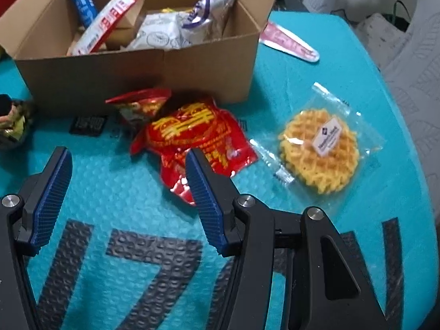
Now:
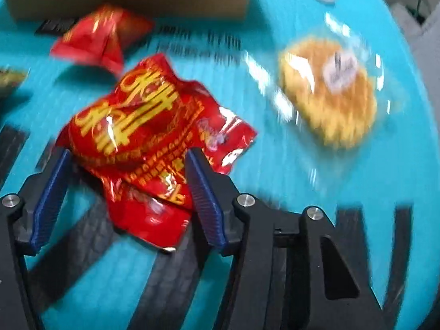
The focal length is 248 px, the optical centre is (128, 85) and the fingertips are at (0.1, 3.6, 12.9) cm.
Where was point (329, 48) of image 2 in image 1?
[317, 120]
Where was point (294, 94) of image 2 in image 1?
[292, 166]
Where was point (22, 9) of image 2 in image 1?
[53, 109]
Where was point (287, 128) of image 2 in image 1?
[290, 190]
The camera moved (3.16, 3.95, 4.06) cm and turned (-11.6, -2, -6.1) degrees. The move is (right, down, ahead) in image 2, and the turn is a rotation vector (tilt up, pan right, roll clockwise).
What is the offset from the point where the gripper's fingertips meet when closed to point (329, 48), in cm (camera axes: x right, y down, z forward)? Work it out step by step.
Same point in image 1: (317, 120)
Lens distortion: too large to triangulate
Depth by eye ~ 13.0 cm
Right of the camera ~ 14.1 cm
Down from the camera ~ -2.6 cm
Offset = (right, down, depth) - fingertips = (14.1, -2.6, 13.0) - (0.1, 3.6, 12.9) = (14.0, -6.2, 0.1) cm
Between the fingers? no
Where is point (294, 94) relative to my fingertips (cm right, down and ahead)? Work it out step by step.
Same point in image 1: (292, 166)
Lens distortion: too large to triangulate
Depth by eye ~ 12.5 cm
Right of the camera ~ 10.0 cm
Down from the camera ~ 0.5 cm
Offset = (right, down, depth) - fingertips = (10.0, 0.5, 12.5) - (0.1, 3.6, 12.9) = (9.9, -3.1, -0.4) cm
Between the fingers? no
